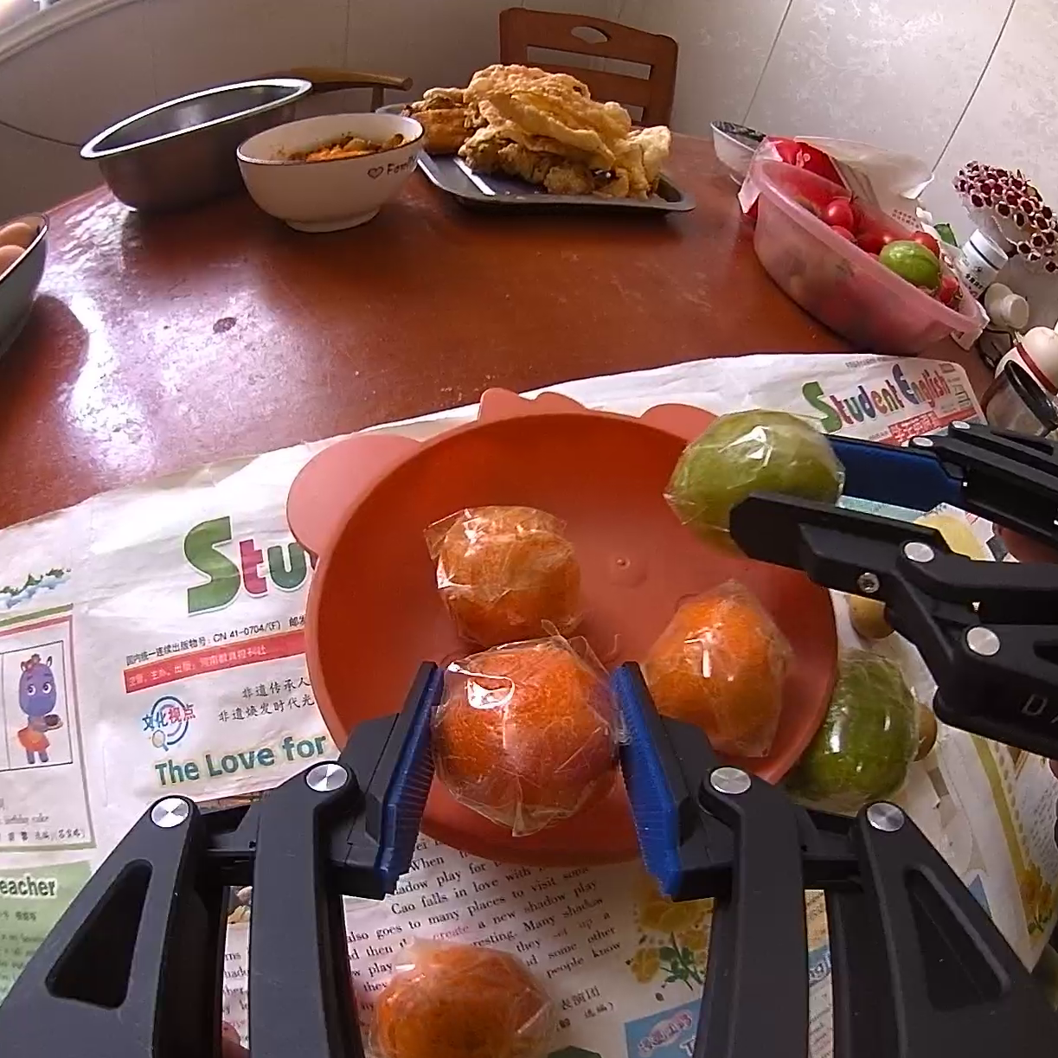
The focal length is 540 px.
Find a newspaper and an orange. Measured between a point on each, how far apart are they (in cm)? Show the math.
Newspaper: at (100, 657), depth ≈ 12.7 cm
Orange: at (504, 564), depth ≈ 13.1 cm
Offset in the image plane ≈ 13.3 cm
Depth offset = 13.1 - 12.7 = 0.4 cm
Straight-line distance = sqrt(offset in the image plane^2 + depth offset^2) = sqrt(13.3^2 + 0.4^2) = 13.3 cm
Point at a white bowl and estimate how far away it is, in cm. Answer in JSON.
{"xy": [331, 193], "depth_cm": 22.7}
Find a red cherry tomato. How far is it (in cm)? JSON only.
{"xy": [836, 213], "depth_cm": 31.0}
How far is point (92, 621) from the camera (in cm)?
13.1
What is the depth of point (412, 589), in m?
0.149
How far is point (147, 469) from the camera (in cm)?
16.6
